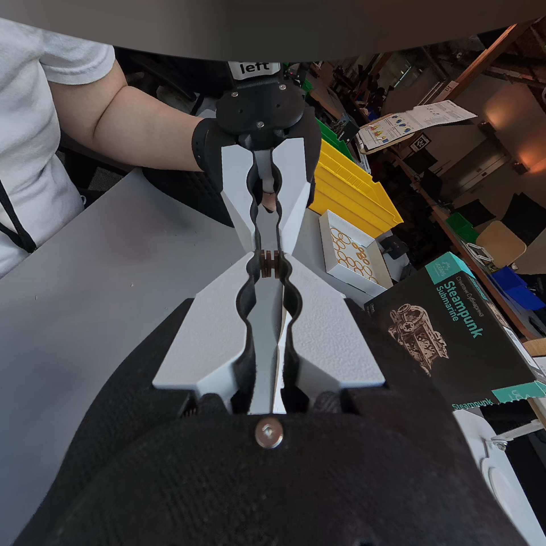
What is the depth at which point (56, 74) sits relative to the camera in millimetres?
244

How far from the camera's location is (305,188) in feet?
0.544

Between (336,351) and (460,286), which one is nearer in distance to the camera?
(336,351)

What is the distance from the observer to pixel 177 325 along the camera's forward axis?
83 mm

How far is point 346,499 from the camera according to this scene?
0.041 metres

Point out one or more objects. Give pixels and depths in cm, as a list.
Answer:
- black kit box [443, 325]: 31.4 cm
- yellow bin [348, 189]: 52.6 cm

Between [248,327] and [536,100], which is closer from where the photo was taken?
[248,327]

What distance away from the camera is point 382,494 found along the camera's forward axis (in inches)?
1.64

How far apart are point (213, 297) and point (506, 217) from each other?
241.0 centimetres

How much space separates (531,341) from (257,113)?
0.494 metres

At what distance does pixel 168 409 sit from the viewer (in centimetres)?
5.8

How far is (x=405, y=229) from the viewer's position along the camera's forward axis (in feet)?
10.124

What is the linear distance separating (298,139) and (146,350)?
0.579 ft

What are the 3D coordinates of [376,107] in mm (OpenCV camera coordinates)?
(2010, -3192, 4429)

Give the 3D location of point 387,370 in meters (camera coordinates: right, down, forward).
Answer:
(0.034, 0.029, 0.067)

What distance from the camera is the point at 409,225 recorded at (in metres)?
3.054

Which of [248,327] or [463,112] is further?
[463,112]

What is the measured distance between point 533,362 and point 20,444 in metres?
0.451
